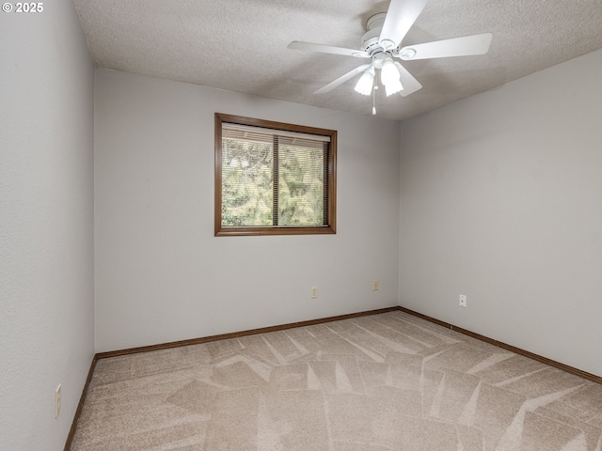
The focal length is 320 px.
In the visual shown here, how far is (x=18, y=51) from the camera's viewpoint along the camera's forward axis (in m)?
1.05

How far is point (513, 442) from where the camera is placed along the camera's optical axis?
1.71 m

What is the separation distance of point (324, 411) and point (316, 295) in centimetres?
174

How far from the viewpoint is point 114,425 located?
6.04 feet

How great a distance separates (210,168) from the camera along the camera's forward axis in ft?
10.2

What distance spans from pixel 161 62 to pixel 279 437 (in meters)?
2.82

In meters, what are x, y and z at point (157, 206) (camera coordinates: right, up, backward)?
(-1.31, 0.18, -2.90)

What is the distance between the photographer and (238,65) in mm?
2646

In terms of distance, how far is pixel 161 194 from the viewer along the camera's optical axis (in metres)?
2.91

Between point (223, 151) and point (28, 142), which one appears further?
point (223, 151)

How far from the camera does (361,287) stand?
398cm

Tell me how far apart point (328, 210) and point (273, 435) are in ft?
8.24

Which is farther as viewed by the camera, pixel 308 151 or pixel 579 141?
pixel 308 151

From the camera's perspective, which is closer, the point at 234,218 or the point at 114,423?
the point at 114,423

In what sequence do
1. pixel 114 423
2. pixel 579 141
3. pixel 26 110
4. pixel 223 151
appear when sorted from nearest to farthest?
pixel 26 110
pixel 114 423
pixel 579 141
pixel 223 151

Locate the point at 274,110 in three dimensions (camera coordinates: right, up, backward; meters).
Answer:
(-0.29, 1.24, -3.43)

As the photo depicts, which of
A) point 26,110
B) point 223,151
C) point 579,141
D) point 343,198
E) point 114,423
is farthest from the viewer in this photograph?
point 343,198

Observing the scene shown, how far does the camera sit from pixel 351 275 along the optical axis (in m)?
3.92

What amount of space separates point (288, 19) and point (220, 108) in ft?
4.39

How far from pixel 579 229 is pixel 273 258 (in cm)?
266

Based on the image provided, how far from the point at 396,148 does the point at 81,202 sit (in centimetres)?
355

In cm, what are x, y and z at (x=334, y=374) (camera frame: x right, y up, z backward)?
(26, -114, -244)

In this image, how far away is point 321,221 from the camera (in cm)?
384
